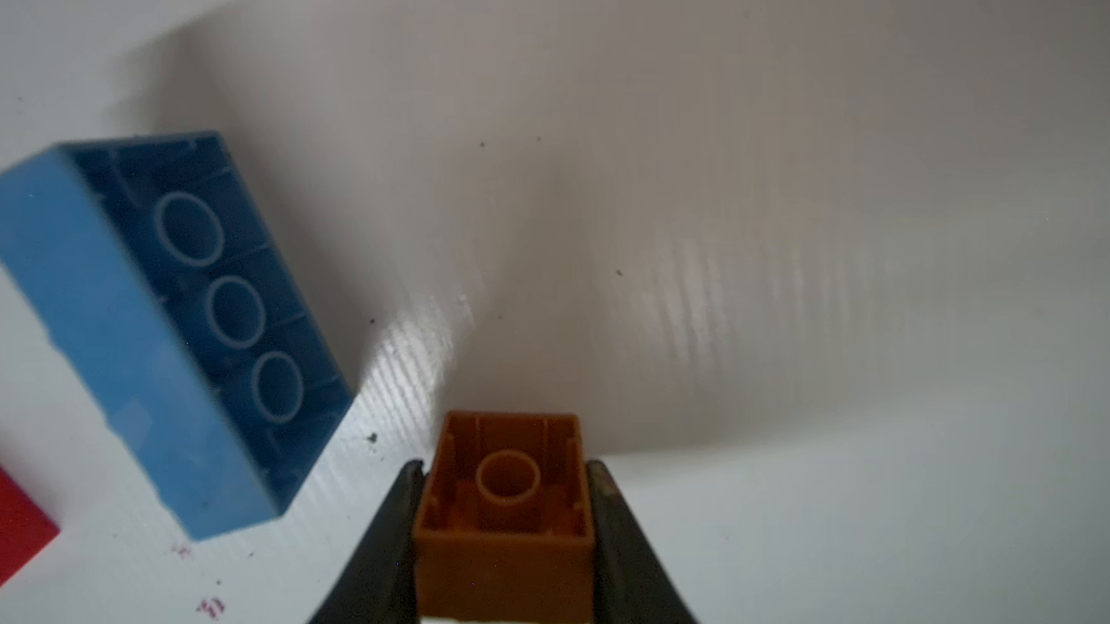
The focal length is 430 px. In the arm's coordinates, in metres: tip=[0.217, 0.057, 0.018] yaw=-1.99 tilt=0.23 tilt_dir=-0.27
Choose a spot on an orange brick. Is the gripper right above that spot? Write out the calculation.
Orange brick: pixel (504, 549)
Where the gripper would land: (505, 493)
Gap right in the picture ≈ 0.000 m
Gap up in the picture ≈ 0.009 m (as if seen from straight overhead; perspective puts the point's pixel below the landing spot)
Picture right, in the arm's axes = (cos(yaw), sin(yaw)) = (cos(-1.99), sin(-1.99)) = (-0.407, -0.913)
Picture up, in the arm's axes = (-sin(yaw), cos(yaw)) = (0.913, -0.407)
Move = gap right × picture right + gap up × picture up = 0.000 × (-0.407, -0.913) + 0.009 × (0.913, -0.407) = (0.008, -0.004) m
Target = tip + move = (0.217, 0.057) + (0.008, -0.004) = (0.225, 0.053) m
Distance to move = √(0.008² + (-0.004)²) = 0.009 m
Lined up (within 0.02 m)? 0.009 < 0.02, so yes
